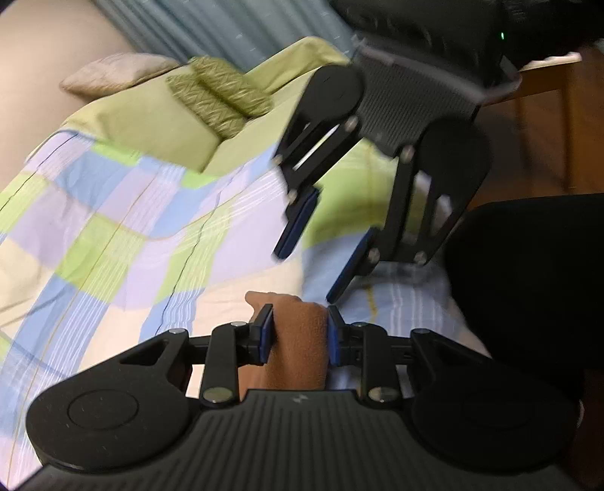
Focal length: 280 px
Could you estimate how far the green sofa seen at (151, 117) is from the camera in centimetres? Roughly is fine. Leave out the unit.
75
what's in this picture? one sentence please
two black robot grippers are over a pastel checked cloth, the nearer one around a bit of brown fabric, with a green sofa and cushions behind.
what depth is the spot at pixel (253, 426) at
I need it in centimetres. Roughly is fine. Leave out the unit.
5
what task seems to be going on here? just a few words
picking up or handling brown fabric
Please determine how far apart the checked sheet seen at (113, 234) and the green sofa seen at (151, 117) are. I need it in centimetres. Roughly is fine. Leave out the unit.
47
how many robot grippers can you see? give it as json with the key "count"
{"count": 2}
Which of the checked sheet seen at (113, 234) and the spot at pixel (147, 187) is at the greater distance from the camera?
spot at pixel (147, 187)
